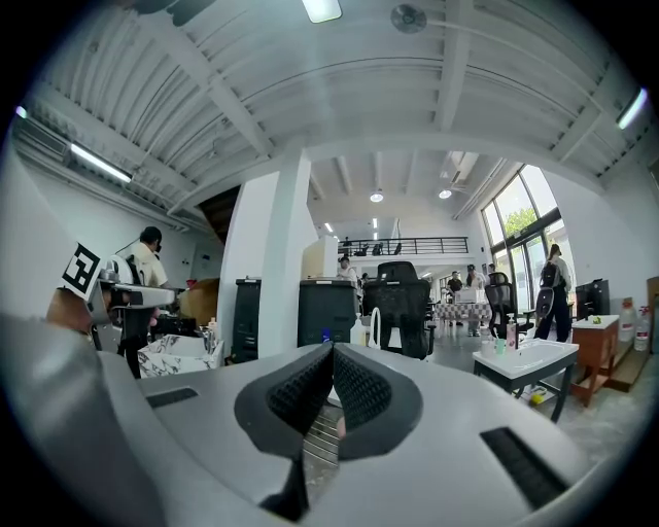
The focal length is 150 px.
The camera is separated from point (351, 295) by 130.0 cm.
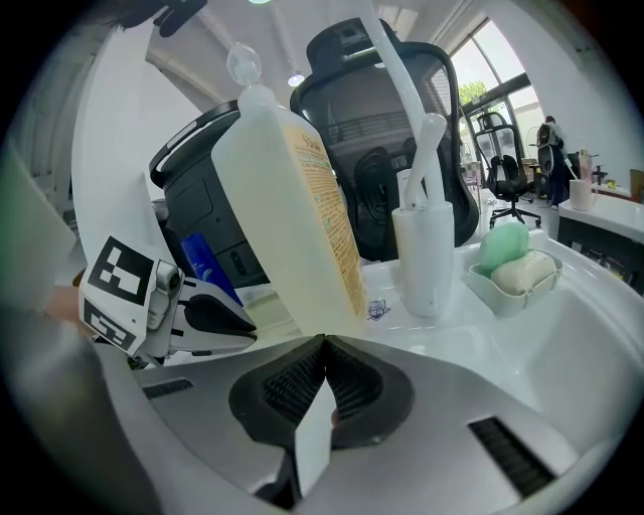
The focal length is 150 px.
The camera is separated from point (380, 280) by 22.2 cm.
